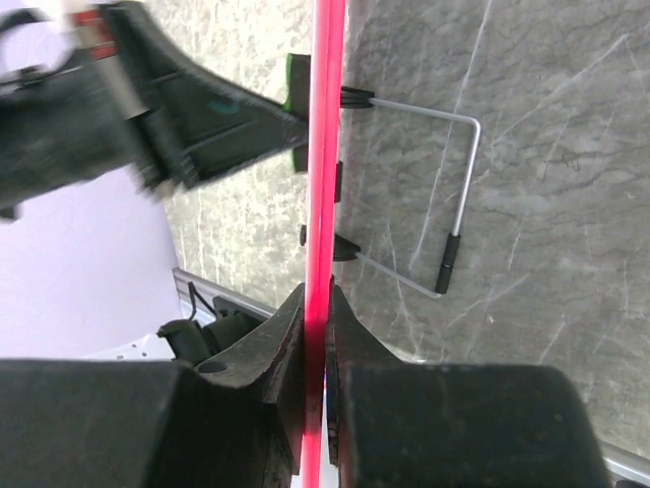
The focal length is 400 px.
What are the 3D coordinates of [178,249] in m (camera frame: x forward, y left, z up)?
(0.812, 0.316, -0.015)

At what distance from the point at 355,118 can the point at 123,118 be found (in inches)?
8.50

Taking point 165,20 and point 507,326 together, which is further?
point 165,20

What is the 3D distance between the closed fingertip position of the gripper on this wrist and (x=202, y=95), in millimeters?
142

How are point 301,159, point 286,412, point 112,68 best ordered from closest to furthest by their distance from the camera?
point 286,412
point 112,68
point 301,159

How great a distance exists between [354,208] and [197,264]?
0.455 meters

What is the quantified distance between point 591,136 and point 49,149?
1.000 feet

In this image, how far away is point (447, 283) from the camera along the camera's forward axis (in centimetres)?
34.1

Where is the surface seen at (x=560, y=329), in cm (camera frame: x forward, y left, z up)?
(28.2, -16.2, -6.2)

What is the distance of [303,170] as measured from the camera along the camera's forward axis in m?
0.264

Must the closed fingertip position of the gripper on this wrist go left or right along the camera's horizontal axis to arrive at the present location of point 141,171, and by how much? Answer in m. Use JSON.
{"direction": "left", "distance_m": 0.098}

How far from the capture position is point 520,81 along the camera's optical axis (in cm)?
25.5

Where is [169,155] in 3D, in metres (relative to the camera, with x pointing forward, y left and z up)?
(0.220, 0.091, 0.048)

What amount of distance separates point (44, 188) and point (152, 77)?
8.9 cm

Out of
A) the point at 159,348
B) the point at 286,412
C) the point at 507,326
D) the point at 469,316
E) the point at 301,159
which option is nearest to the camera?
the point at 286,412

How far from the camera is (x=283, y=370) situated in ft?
0.235

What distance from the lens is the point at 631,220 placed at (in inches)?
9.17

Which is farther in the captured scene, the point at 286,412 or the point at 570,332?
the point at 570,332

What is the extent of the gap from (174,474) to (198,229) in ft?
2.332

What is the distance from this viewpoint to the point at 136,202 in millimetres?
792

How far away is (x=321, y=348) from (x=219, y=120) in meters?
0.186

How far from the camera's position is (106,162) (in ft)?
0.722

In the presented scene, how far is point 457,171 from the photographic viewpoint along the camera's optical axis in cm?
30.6

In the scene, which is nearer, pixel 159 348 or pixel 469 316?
pixel 469 316

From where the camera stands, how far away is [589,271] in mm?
257

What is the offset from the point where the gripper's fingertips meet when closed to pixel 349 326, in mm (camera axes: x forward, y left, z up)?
(-50, -9, -3)

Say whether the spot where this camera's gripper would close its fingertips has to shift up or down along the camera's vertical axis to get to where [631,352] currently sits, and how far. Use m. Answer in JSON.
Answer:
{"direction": "down", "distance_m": 0.052}
